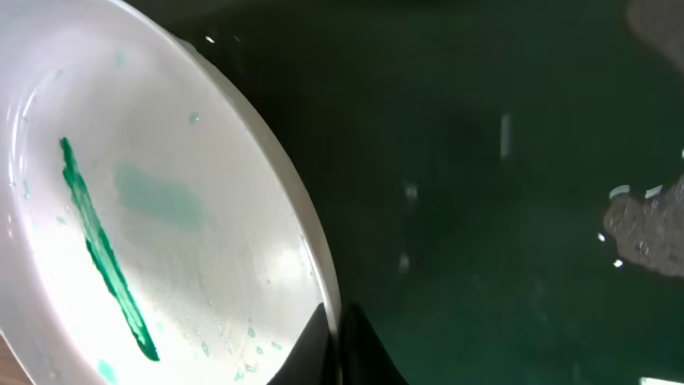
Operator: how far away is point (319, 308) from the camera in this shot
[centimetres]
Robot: 8.6
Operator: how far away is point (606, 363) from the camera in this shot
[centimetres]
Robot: 12.5
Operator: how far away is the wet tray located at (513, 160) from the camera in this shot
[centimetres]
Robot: 12.8
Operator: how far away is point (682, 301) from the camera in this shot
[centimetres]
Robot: 11.5
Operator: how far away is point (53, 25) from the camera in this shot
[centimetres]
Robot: 10.7
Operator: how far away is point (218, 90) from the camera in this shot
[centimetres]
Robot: 9.9
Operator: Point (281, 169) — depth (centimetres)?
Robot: 9.7
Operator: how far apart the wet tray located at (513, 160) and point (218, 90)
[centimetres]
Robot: 10.5
